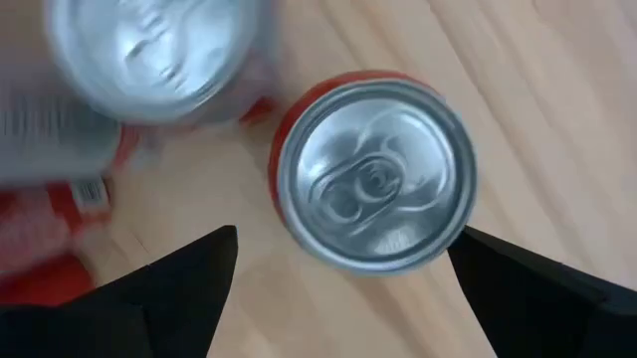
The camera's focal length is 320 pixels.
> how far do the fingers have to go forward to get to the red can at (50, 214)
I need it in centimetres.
~4.6 cm
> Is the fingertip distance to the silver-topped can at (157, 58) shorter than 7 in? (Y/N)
Y
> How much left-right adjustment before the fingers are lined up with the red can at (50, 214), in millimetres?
143 mm left
